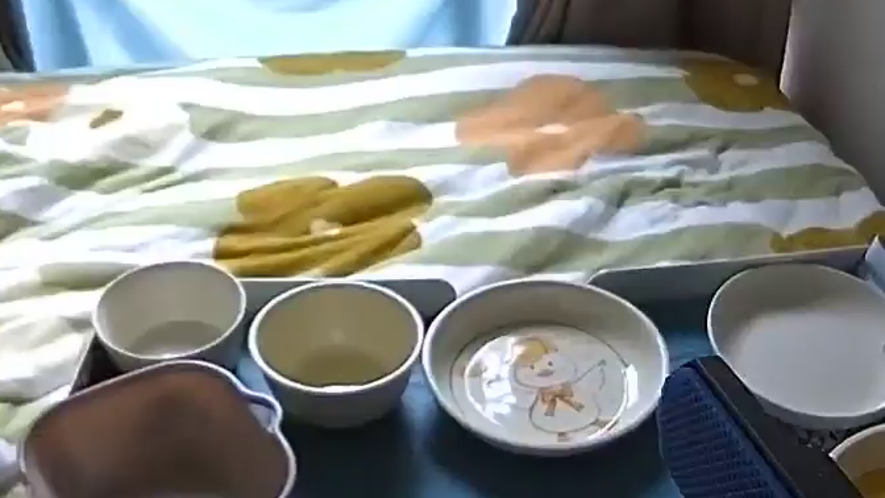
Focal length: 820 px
Input: Suppose a fan blew on the pink square bowl at pixel [153, 470] from the side that faces away from the centre of the picture. Which way would it get pushed, left or right?
Output: Right.
Input: Which way, right or left, should you tell someone standing in front of the camera and facing it to turn so the plain white plate at pixel [813, 341] is straight ahead?
Output: Left.
Input: Would pulling the pink square bowl at pixel [153, 470] to the left bring it closer to the centre of the photo?
Output: No.
